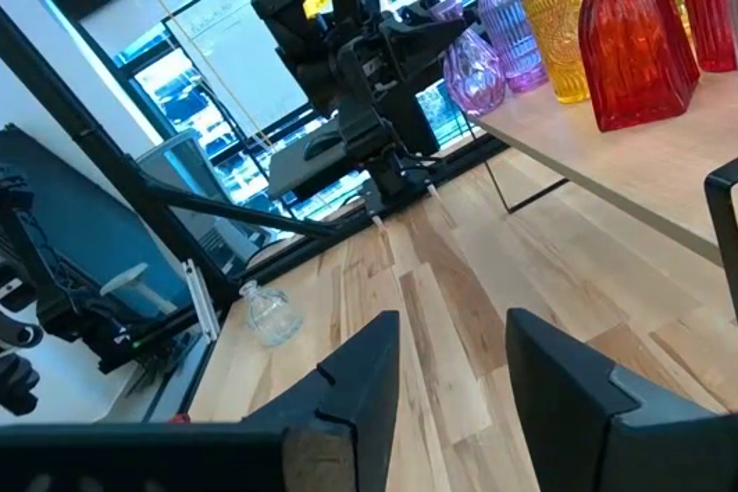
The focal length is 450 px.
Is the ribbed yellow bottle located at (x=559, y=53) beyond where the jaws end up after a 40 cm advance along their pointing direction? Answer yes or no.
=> no
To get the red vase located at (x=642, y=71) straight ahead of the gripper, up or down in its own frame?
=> up
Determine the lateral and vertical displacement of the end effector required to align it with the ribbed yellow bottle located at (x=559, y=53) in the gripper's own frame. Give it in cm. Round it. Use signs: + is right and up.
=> (10, 8)
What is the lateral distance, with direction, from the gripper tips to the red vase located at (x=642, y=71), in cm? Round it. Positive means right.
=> 12
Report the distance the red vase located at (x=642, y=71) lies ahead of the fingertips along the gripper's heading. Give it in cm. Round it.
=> 19
